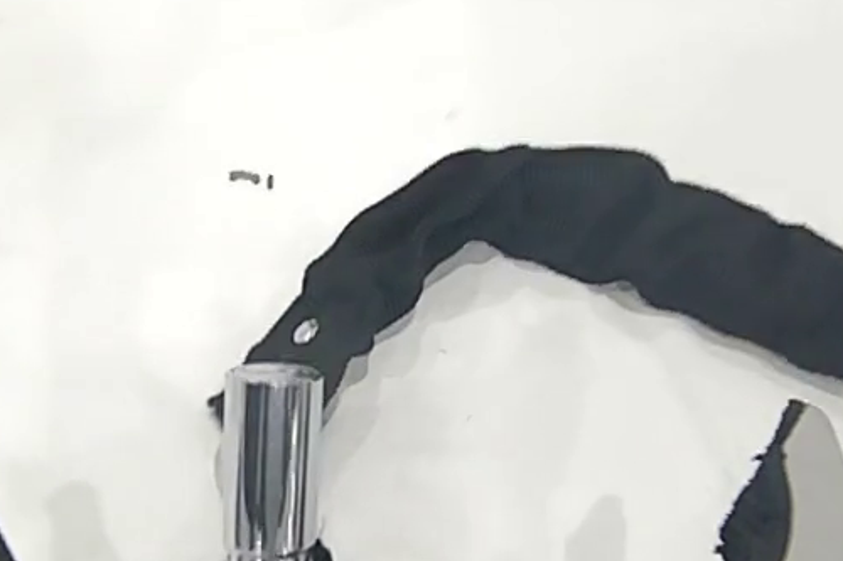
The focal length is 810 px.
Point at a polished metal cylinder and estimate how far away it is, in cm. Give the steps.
Position in the image: (270, 497)
Edge pixels: (220, 490), (318, 493)
Size in pixels = sqrt((318 - 220)^2 + (493 - 490)^2) = 98 px
Physical size ≈ 1.8 cm
Distance = focal length * physical size / size in pixels = 810 * 1.8 / 98 = 14.9 cm
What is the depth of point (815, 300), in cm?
18.5
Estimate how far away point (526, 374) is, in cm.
19.5
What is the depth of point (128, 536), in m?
0.182
